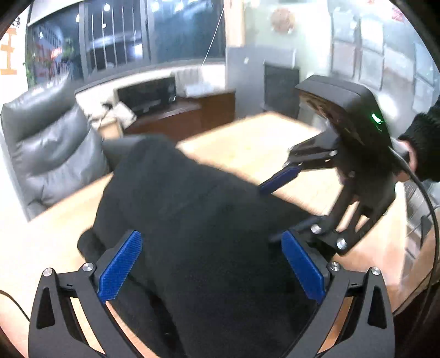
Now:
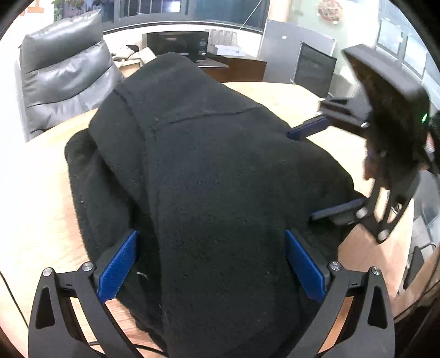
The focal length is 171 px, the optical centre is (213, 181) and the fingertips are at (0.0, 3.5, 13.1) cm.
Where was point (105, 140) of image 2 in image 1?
[110, 240]
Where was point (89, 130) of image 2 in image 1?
[94, 230]
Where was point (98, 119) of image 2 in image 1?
[100, 221]
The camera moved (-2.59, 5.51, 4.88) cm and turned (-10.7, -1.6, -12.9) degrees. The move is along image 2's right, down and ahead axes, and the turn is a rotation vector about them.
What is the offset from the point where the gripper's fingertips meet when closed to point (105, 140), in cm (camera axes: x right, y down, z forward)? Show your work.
In image 1: (110, 240)
Lens distortion: too large to triangulate
Estimated depth: about 12.5 cm
Right of the camera: about -9.4 cm
Down from the camera: about -3.6 cm
Offset = (right, down, depth) - fingertips = (-9.4, -3.6, 12.5) - (0.0, 3.5, 13.1) = (-9.4, -7.1, -0.6) cm
Between the fingers? no
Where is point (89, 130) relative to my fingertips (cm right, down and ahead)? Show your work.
In image 1: (94, 230)
Lens distortion: too large to triangulate
Estimated depth: about 13.7 cm
Right of the camera: about -12.9 cm
Down from the camera: about -5.4 cm
Offset = (right, down, depth) - fingertips = (-12.9, -5.4, 13.7) - (0.0, 3.5, 13.1) = (-12.9, -8.9, 0.6) cm
Between the fingers? no
